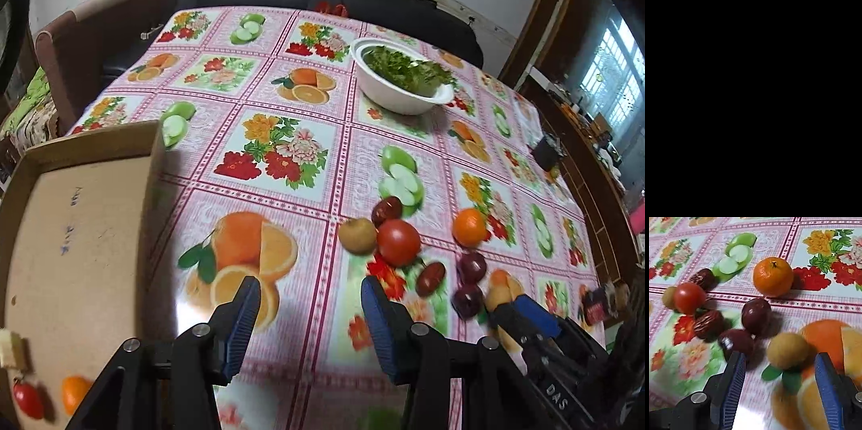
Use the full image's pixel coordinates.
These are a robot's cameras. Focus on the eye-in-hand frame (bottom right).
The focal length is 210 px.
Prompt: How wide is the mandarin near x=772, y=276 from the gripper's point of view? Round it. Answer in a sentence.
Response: A grasp on the mandarin near x=772, y=276 requires a jaw opening of about 4 centimetres.

